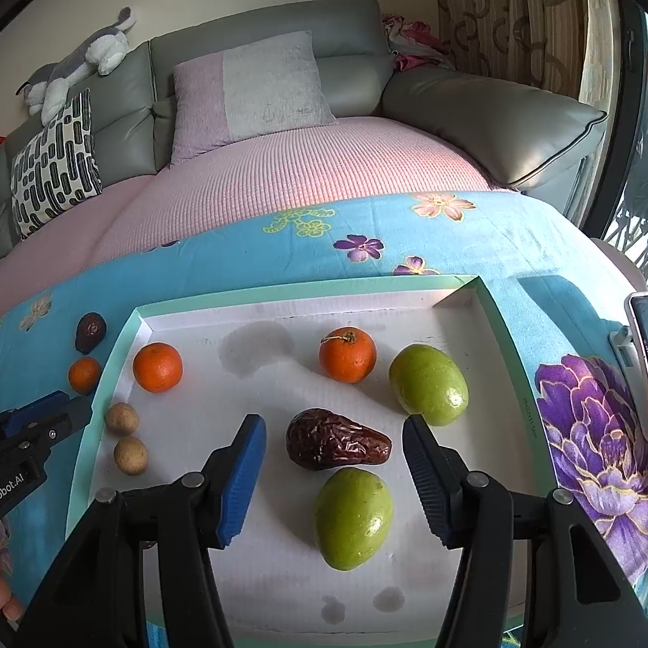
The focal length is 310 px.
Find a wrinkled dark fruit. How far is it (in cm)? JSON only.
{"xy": [335, 440], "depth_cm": 14.9}
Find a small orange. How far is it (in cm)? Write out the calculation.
Position in the image: (348, 354)
Edges: (318, 355), (377, 355)
Size in pixels = 377 − 318 = 59 px
Real size ≈ 3.6 cm
Distance = focal length × real size / size in pixels = 310 × 3.6 / 59 = 18.9 cm
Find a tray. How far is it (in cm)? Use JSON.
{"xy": [483, 366], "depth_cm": 19.5}
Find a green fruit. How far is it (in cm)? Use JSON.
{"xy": [353, 518], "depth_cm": 11.9}
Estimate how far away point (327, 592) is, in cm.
12.3
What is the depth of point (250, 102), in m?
0.521
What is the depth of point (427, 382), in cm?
15.7
